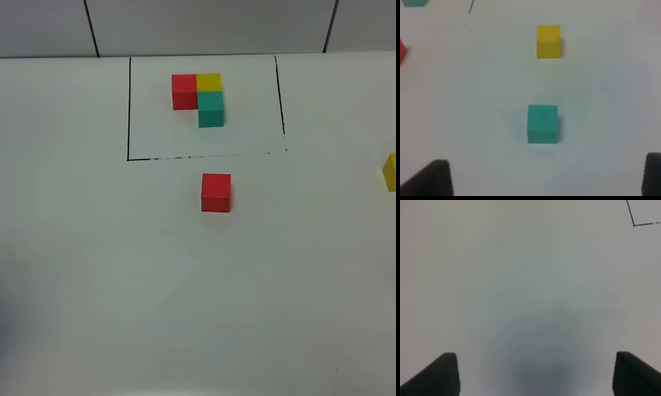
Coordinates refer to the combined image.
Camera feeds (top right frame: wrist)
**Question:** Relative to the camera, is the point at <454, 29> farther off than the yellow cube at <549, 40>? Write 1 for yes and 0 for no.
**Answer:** 1

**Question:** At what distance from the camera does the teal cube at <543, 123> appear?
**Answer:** approx. 35.9 cm

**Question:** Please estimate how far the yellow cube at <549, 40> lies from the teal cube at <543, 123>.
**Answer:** approx. 15.4 cm

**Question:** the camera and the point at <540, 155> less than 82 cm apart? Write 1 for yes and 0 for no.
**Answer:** 1

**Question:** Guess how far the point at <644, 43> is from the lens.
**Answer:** approx. 48.6 cm

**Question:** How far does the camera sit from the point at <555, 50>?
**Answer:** approx. 46.0 cm

